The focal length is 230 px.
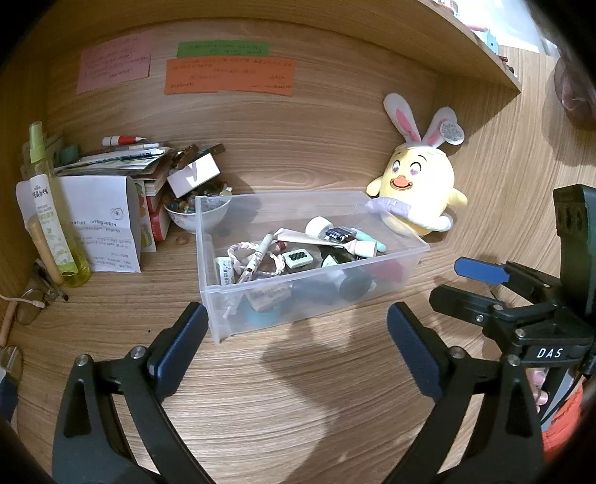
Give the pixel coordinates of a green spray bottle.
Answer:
(56, 223)

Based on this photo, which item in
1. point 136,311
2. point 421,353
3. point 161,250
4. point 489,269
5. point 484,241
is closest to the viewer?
point 421,353

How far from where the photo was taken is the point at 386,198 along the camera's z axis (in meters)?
0.36

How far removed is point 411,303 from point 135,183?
38.6 cm

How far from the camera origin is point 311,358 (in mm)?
196

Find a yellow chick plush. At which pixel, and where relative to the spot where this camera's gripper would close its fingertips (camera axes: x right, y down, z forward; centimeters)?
(419, 194), offset (20.1, -11.4, 20.6)

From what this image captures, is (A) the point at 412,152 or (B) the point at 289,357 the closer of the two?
(B) the point at 289,357

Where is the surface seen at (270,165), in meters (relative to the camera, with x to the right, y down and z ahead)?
(-0.047, -0.132, 0.383)

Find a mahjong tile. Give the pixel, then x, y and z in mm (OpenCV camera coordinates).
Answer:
(297, 258), at (-1, 20, 285)

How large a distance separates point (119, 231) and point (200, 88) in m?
0.24

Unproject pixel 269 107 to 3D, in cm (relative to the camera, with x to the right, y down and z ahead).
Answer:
(-4.6, -21.7, 32.3)

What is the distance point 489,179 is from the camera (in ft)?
0.96

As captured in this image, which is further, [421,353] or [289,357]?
[289,357]

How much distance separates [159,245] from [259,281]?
218mm

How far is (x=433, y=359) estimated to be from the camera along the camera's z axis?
0.06 meters

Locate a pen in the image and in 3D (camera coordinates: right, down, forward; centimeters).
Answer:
[257,255], at (-4.6, 1.6, 25.8)

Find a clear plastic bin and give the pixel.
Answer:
(421, 248)

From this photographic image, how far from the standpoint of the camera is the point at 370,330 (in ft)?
0.76

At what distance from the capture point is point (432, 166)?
326 millimetres

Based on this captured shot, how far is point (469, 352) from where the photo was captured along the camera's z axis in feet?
0.66

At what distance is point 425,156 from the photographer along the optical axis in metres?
0.33

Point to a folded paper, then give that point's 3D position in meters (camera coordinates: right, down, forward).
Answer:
(108, 223), at (-0.221, -0.021, 0.200)

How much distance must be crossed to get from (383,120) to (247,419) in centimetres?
50.0
